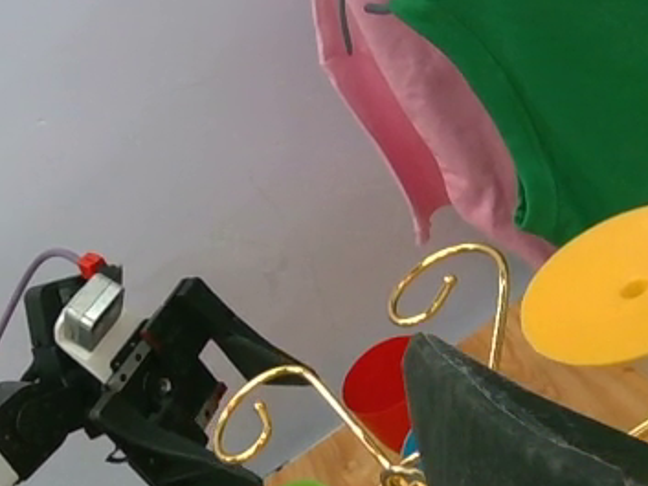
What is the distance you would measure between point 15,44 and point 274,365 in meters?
0.42

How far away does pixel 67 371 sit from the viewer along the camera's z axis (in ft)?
1.73

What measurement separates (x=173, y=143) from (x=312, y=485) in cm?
39.2

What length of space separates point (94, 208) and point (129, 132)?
0.09m

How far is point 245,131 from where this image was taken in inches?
30.30

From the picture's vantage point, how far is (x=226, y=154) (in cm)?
77.4

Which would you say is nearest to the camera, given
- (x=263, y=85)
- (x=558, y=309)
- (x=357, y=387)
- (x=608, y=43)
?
(x=558, y=309)

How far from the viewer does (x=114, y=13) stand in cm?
69.7

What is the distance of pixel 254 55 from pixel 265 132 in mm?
82

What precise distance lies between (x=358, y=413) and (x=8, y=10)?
1.666 feet

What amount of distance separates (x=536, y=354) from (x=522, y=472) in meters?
0.69

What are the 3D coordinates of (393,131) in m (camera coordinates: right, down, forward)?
(0.058, -0.097, 0.638)

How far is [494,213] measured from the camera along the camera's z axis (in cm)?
64.5

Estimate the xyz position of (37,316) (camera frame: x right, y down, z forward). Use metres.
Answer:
(-0.226, 0.058, 0.539)

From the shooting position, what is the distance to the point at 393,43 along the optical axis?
0.59 metres

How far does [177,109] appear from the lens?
744mm

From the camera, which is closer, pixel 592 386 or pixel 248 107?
pixel 592 386

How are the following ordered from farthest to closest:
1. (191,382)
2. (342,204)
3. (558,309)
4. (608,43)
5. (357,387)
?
1. (342,204)
2. (357,387)
3. (191,382)
4. (608,43)
5. (558,309)

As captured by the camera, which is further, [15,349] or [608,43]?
[15,349]

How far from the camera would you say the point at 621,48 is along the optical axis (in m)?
0.48

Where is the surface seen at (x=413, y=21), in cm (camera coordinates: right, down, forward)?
(5.9, -14.9, 49.6)

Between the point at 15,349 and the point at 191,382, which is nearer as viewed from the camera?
the point at 191,382

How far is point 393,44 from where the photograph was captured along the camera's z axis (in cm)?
59.3
